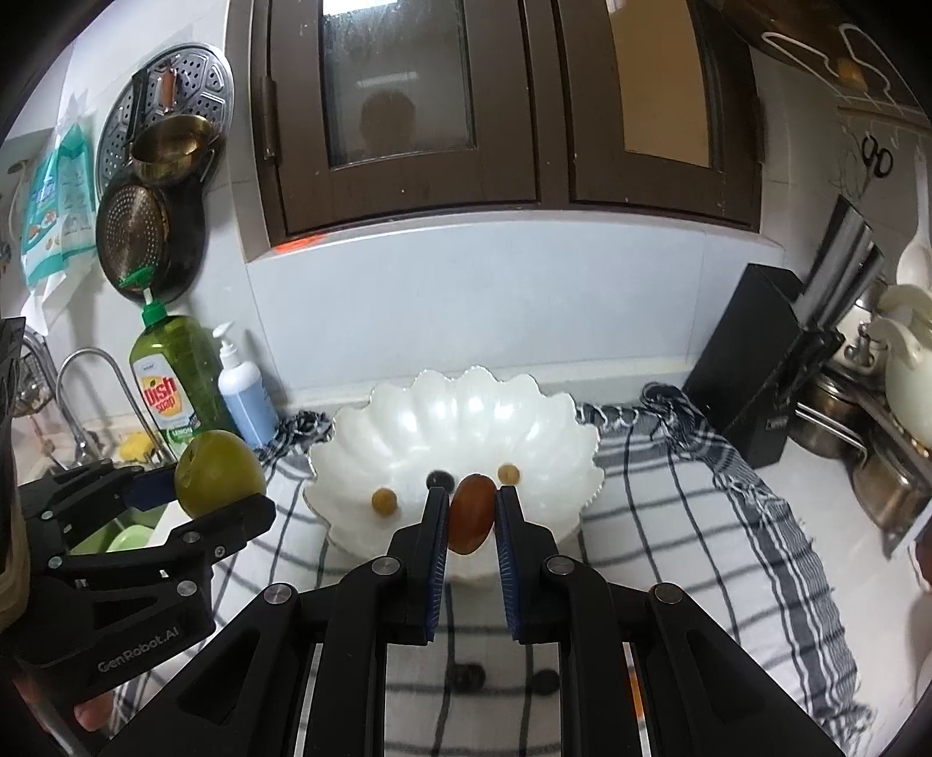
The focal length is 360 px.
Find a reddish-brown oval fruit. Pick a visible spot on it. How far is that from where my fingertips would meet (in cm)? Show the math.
Where the fingertips would meet: pixel (474, 499), depth ~ 12.9 cm
Reddish-brown oval fruit: pixel (470, 513), depth ~ 11.8 cm
Ahead = object depth - fingertip depth = 11.8 - 12.9 = -1.1 cm
Right of the fingertips ~ -0.1 cm
Down from the fingertips ~ 0.2 cm
Total distance = sqrt(ahead**2 + right**2 + down**2) = sqrt((-1.1)**2 + (-0.1)**2 + 0.2**2) = 1.1 cm
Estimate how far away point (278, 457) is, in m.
0.412
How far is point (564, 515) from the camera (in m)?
0.284
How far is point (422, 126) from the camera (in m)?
0.349
